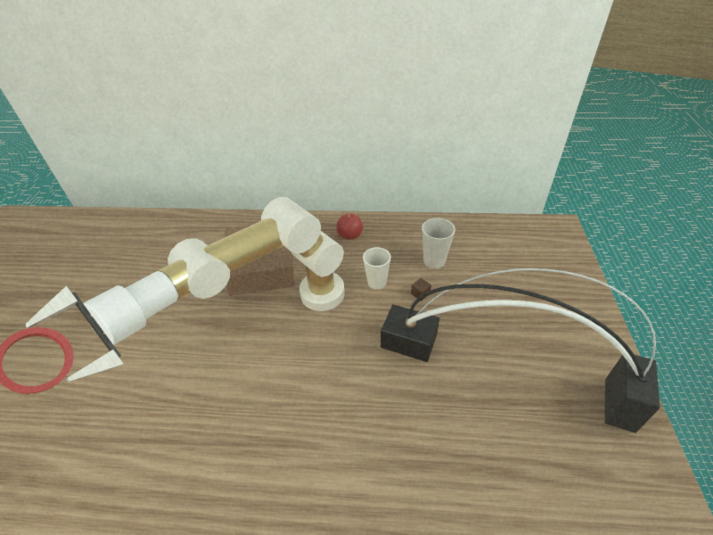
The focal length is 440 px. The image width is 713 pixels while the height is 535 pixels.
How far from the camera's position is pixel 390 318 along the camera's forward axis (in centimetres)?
93.6

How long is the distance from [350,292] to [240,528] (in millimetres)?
545

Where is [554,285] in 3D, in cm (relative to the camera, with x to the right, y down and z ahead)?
(48.8, 4.5, 107.4)

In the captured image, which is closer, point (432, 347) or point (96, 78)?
point (432, 347)

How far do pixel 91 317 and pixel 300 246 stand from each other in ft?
1.227

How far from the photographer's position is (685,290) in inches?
75.31

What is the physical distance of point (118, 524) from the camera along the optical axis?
73.4cm

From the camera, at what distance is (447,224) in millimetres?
1092

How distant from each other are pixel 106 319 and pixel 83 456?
1.075ft

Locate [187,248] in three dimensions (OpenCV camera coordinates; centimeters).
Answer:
(-31.9, -3.6, 82.2)

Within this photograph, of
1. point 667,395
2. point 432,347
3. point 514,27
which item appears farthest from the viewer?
point 667,395

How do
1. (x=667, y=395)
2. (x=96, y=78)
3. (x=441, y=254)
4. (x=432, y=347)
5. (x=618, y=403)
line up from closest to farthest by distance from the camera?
(x=618, y=403) → (x=432, y=347) → (x=441, y=254) → (x=96, y=78) → (x=667, y=395)

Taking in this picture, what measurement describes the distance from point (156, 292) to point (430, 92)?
3.187 feet

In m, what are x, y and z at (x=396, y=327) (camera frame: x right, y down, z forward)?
(0.084, 0.127, 0.919)

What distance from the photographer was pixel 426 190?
61.09 inches

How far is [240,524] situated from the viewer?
72.7cm

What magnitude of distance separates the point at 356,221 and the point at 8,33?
3.803 feet

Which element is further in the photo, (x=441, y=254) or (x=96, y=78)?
(x=96, y=78)

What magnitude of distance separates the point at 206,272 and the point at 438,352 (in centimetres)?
51.1

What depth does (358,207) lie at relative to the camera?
1.627 meters

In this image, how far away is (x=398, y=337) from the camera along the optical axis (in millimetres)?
909

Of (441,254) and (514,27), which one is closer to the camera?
(441,254)

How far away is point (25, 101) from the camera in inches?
55.84
